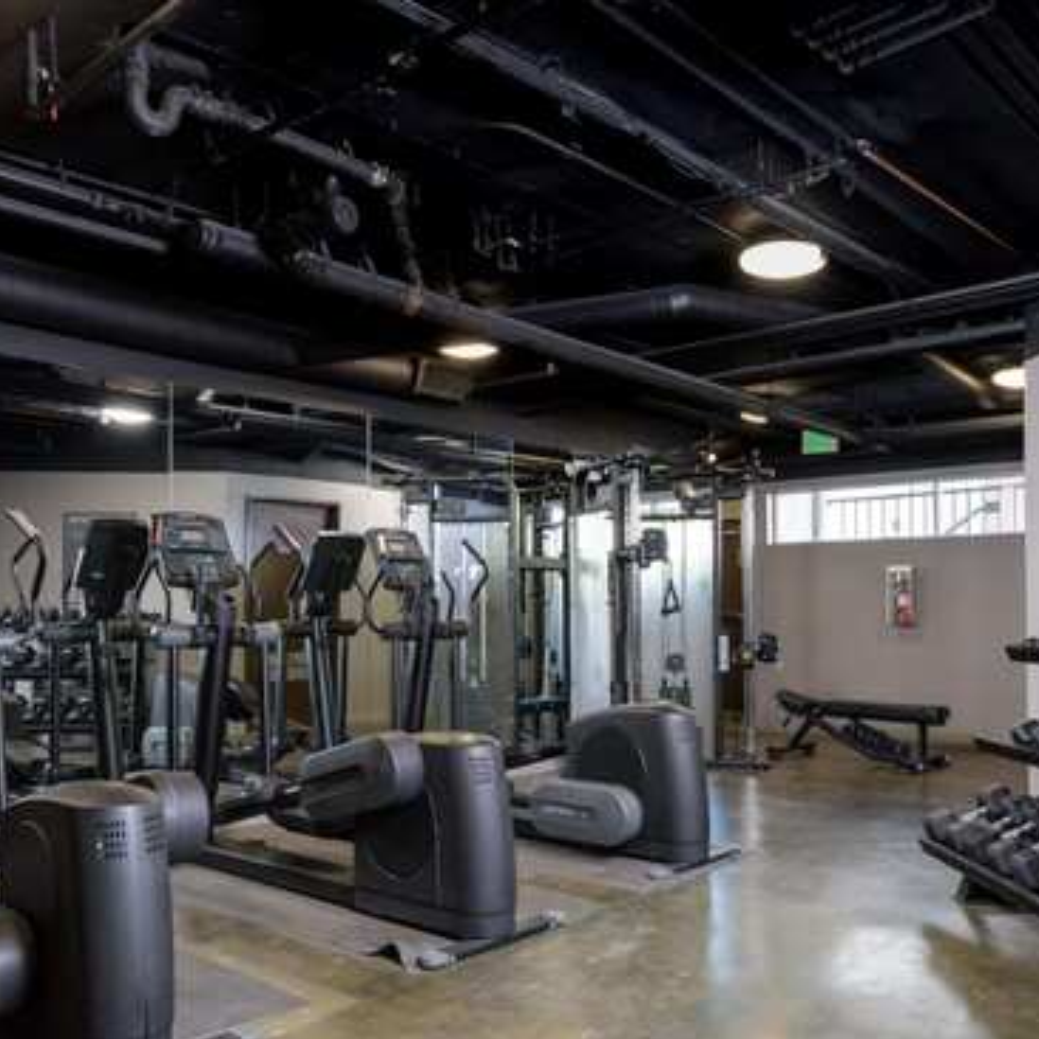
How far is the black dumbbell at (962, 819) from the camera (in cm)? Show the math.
Edge pixels: (923, 832), (1014, 791)
True size ≈ 42.2 cm
Apparent size = √((1014 − 923)² + (832 − 791)²) = 100 px
Focal length ≈ 1020 px
Distance = focal length × true size ÷ apparent size = 1020 × 42.2 ÷ 100 = 430.4 cm
